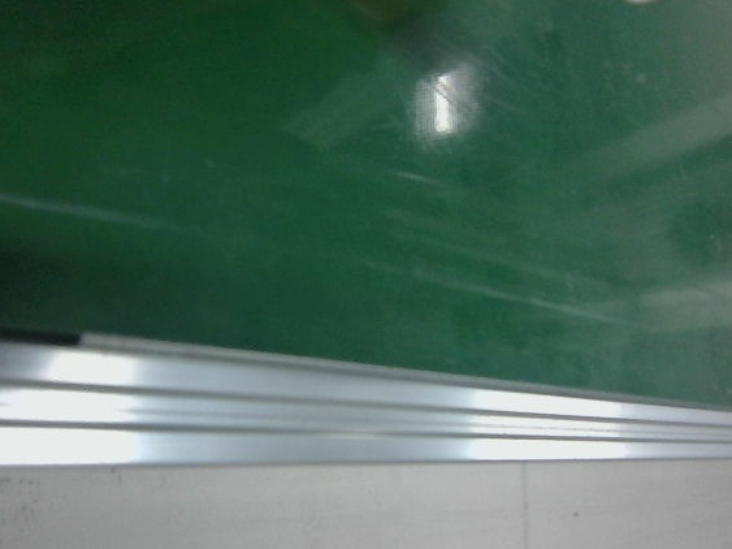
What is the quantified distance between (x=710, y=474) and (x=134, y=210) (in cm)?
71.3

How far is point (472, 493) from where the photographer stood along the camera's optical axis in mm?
425

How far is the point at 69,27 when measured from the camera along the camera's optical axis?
11.7 cm

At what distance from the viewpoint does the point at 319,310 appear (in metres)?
0.14

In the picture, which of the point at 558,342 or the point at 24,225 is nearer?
the point at 24,225

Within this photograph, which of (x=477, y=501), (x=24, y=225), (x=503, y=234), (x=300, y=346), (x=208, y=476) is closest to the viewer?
(x=24, y=225)

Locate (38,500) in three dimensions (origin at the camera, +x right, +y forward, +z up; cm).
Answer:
(-14.5, 26.7, -10.0)

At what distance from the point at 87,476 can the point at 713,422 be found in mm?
279

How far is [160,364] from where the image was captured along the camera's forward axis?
0.11 metres

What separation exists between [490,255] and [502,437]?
0.05 metres

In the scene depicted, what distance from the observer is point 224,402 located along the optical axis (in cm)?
11.8

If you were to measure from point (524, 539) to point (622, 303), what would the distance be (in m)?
0.30

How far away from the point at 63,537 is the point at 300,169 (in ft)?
0.75

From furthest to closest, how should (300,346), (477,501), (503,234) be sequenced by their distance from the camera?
(477,501), (503,234), (300,346)

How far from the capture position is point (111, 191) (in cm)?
11.5

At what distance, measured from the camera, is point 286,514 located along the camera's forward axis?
0.34 m

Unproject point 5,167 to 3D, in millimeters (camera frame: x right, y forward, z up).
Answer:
(-62, 105, 18)

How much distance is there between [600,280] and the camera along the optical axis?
211 mm

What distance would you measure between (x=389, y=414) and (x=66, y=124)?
0.09 m

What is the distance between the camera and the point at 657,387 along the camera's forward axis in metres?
0.22

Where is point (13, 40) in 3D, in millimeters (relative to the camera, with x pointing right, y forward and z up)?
(-63, 111, 42)

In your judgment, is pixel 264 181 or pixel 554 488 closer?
pixel 264 181

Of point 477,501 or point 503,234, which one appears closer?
point 503,234
